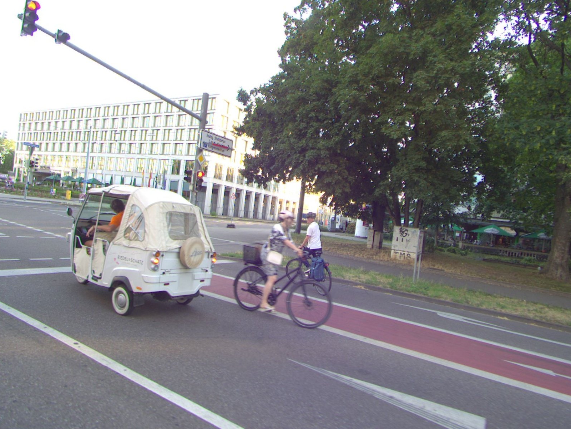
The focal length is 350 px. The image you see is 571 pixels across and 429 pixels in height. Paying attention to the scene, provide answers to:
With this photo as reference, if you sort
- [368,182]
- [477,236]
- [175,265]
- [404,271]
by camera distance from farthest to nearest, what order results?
[477,236] > [368,182] > [404,271] > [175,265]

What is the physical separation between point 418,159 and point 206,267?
1012cm

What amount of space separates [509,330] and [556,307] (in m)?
4.52

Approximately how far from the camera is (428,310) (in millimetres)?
8266

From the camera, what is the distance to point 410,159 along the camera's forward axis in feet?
44.2

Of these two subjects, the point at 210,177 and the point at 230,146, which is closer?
the point at 230,146

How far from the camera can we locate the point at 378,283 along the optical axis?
10.6m

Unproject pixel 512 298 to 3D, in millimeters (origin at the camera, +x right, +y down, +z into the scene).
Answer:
(6943, 2485, 11061)

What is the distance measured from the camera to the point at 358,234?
124 ft

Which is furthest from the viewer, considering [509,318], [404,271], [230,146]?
[230,146]

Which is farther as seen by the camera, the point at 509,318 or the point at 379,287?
the point at 379,287

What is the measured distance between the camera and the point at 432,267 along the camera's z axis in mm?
15485

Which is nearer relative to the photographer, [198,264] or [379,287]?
[198,264]

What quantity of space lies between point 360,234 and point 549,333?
30.0 meters

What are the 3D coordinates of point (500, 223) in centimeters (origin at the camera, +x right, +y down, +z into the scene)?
(2674, 106, 4510)

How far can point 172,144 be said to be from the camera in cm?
7437

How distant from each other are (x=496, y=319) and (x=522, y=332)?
1142 millimetres

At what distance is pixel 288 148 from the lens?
1526 centimetres

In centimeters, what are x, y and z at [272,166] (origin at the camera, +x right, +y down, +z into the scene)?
(-71, -251, 1903)

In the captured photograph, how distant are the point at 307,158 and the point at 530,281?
10024mm

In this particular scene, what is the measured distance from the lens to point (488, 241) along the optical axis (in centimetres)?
4177

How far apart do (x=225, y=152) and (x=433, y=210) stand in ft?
86.4

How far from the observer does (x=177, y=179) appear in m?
73.1
